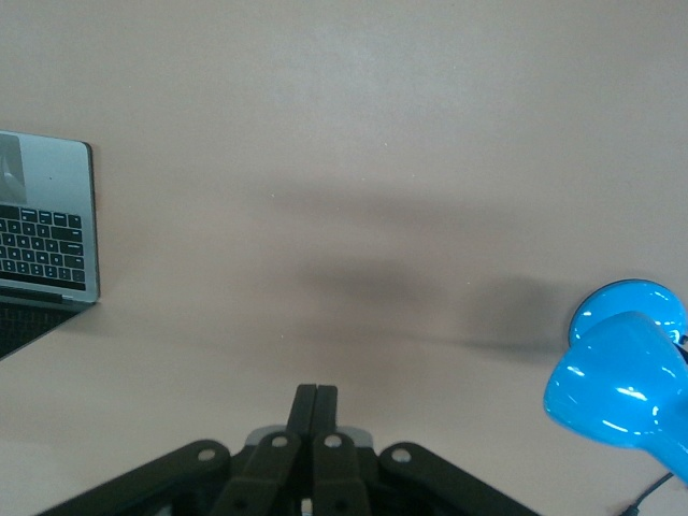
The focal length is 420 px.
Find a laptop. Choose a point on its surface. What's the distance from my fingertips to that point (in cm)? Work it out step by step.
Where the fingertips would meet: at (319, 411), depth ≈ 16.4 cm
Laptop: at (48, 252), depth ≈ 54.0 cm
Ahead = object depth - fingertip depth = 54.0 - 16.4 = 37.6 cm
Right of the fingertips ≈ -38.0 cm
Down from the fingertips ≈ -7.0 cm
Total distance = √(ahead² + right² + down²) = √(37.6² + (-38.0)² + (-7.0)²) = 53.9 cm
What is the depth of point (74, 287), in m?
0.554
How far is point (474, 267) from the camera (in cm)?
52.2
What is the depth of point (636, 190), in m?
0.483
